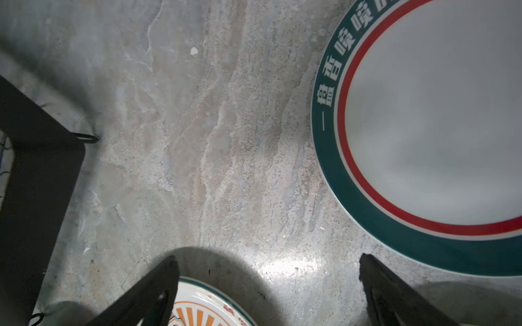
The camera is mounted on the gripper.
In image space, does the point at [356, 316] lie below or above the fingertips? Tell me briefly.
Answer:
The point at [356, 316] appears below the fingertips in the photo.
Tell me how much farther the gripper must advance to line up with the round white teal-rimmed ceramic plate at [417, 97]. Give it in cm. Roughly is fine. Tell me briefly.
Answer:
Roughly 9cm.
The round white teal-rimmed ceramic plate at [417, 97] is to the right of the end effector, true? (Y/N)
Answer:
Y
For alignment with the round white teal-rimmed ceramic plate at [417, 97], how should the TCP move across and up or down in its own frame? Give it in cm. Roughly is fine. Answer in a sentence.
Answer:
It's 12cm right and 6cm up in the gripper's frame.
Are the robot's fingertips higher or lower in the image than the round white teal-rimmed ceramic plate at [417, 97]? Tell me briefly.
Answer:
The robot's fingertips are lower in the image.
